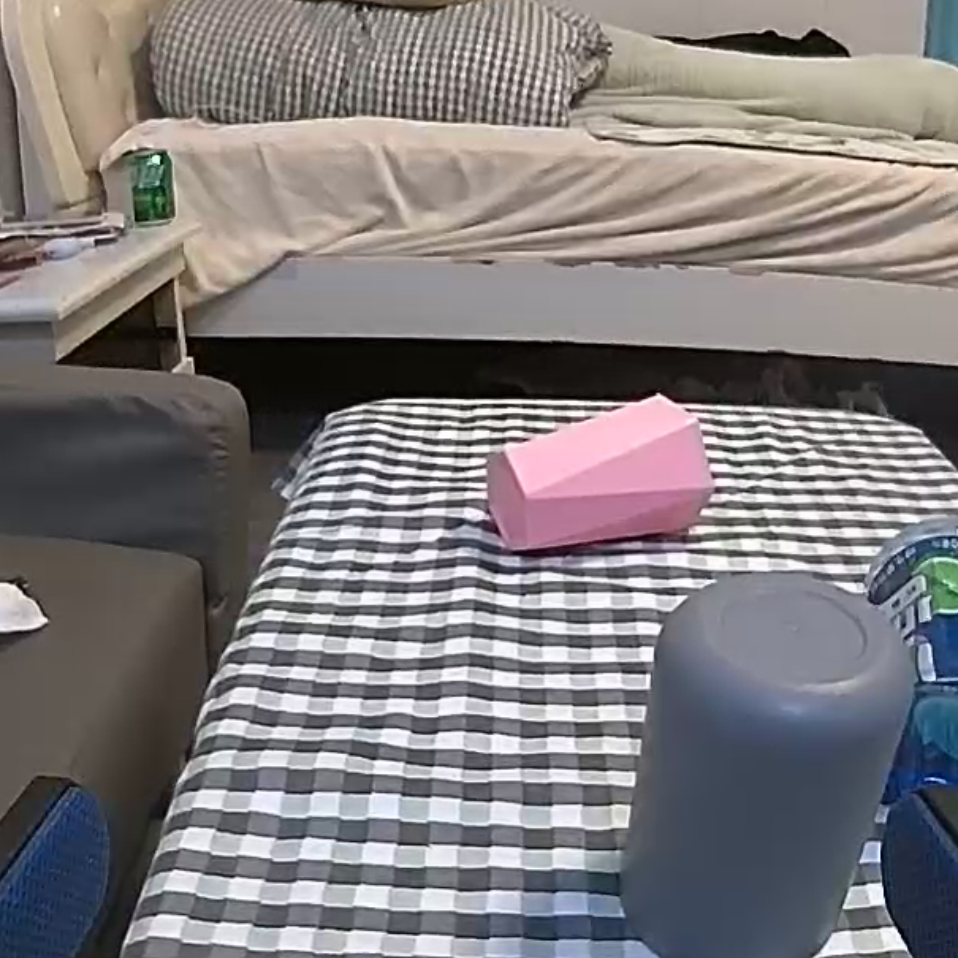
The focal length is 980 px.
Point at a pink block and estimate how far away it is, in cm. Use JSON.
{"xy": [627, 471], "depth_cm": 45.2}
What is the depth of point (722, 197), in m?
1.451
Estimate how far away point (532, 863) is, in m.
0.294
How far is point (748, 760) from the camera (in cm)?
22.1
